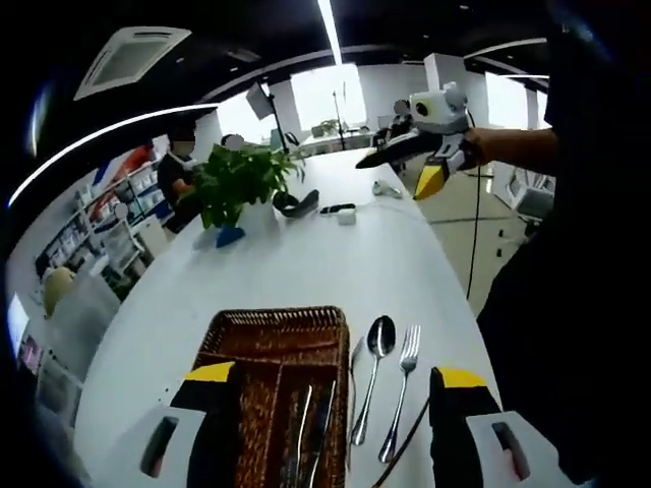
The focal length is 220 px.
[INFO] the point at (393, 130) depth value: 2.39 m
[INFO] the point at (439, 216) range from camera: 1.95 m
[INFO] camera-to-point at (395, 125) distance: 2.31 m
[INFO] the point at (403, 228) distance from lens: 0.56 m
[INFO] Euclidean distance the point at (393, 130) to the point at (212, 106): 4.47 m
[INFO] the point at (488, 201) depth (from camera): 2.02 m
